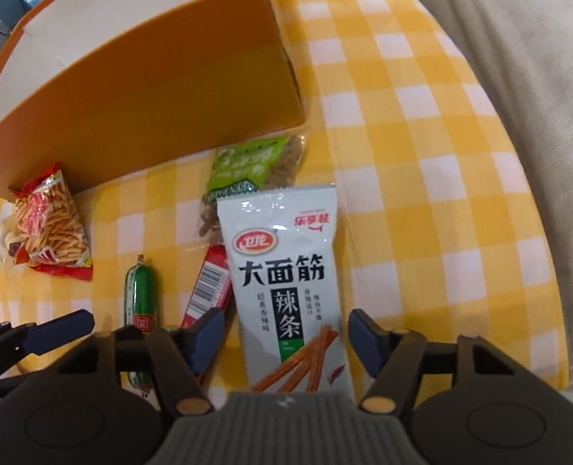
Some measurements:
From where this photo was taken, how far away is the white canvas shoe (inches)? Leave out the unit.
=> Not in view.
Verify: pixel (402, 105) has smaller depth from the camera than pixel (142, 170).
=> Yes.
